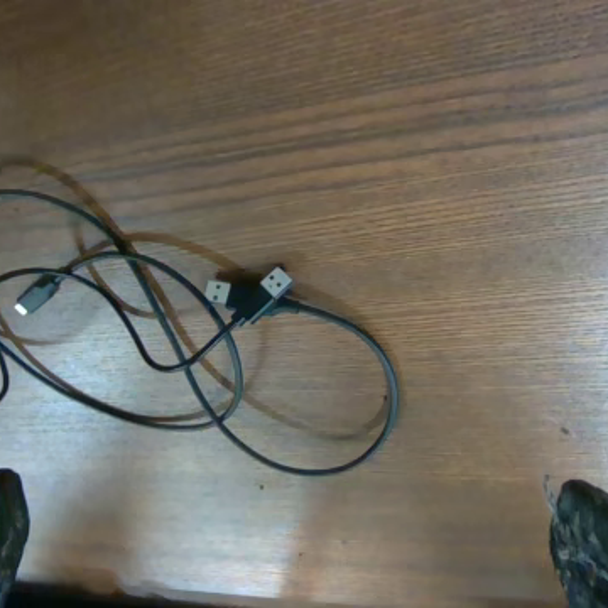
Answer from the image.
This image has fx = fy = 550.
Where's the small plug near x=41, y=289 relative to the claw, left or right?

left

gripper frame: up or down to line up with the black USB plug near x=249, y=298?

down

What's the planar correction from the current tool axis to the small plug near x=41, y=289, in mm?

149 to the left / 55 down

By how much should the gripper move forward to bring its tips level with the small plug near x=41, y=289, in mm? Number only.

221

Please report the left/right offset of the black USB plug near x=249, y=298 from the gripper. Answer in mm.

24 to the left

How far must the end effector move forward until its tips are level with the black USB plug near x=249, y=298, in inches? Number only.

7.2

